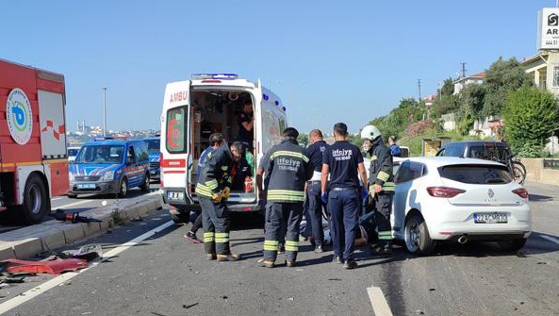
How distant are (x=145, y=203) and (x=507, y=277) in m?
9.91

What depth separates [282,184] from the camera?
23.9ft

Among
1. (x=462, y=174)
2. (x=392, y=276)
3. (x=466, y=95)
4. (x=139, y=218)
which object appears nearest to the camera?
(x=392, y=276)

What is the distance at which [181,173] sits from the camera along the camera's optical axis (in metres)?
10.2

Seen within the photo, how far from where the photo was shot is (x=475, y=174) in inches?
310

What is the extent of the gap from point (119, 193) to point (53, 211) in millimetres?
5434

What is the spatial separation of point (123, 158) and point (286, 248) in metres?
13.0

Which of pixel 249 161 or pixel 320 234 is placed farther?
pixel 249 161

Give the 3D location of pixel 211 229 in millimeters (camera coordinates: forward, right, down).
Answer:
(7772, -972, 1026)

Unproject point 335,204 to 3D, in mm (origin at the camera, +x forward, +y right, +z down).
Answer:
(7242, 736, 614)

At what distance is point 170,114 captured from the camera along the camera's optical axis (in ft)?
34.8

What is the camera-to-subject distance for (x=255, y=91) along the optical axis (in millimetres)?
10507

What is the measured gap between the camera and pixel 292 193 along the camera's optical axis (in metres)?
7.27

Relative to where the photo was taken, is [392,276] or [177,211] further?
[177,211]

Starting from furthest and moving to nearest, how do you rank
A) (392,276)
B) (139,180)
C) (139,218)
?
(139,180) > (139,218) > (392,276)

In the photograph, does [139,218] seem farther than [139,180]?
No

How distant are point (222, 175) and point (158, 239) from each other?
2652mm

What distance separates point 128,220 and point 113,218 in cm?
92

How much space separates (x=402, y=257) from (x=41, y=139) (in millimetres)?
7947

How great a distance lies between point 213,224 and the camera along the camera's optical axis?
7743mm

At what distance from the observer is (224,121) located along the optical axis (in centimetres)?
1332

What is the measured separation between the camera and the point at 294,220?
7341 millimetres

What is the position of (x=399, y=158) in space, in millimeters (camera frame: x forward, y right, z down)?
(9769, 2131, 19)
